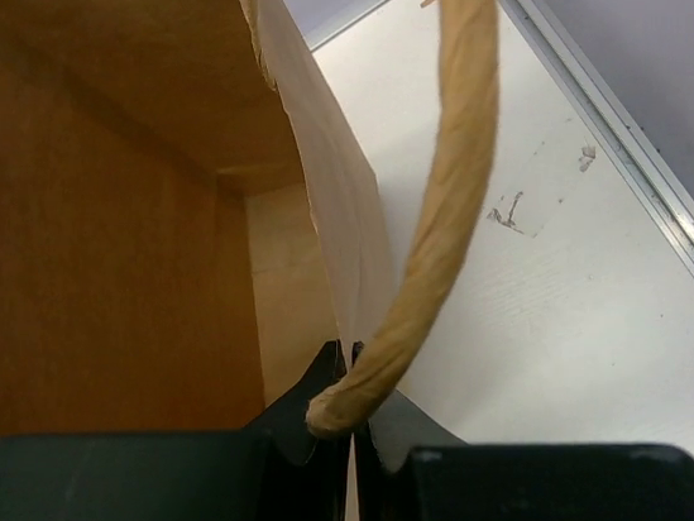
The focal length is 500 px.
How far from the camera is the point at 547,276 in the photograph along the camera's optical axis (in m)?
0.41

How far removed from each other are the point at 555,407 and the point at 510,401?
35 millimetres

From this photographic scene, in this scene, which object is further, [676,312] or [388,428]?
[676,312]

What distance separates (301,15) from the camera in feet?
1.74

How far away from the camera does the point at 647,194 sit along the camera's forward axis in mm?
404

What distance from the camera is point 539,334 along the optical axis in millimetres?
404

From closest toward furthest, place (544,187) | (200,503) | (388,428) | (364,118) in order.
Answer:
1. (200,503)
2. (388,428)
3. (544,187)
4. (364,118)

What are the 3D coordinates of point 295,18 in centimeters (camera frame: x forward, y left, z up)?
(53.1, 5.4, 25.4)

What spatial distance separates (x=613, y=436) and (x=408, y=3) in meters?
0.44

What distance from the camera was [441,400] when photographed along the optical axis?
0.42 meters

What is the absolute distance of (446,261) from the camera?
6.9 cm

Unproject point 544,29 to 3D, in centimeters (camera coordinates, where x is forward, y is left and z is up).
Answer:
(46.7, -18.4, 21.5)

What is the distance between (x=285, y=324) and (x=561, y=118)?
0.970 feet

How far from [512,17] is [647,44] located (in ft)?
0.44

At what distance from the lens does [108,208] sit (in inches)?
10.76

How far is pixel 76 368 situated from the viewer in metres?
0.23

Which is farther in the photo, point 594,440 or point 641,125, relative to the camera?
point 641,125

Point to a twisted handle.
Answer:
(449, 187)
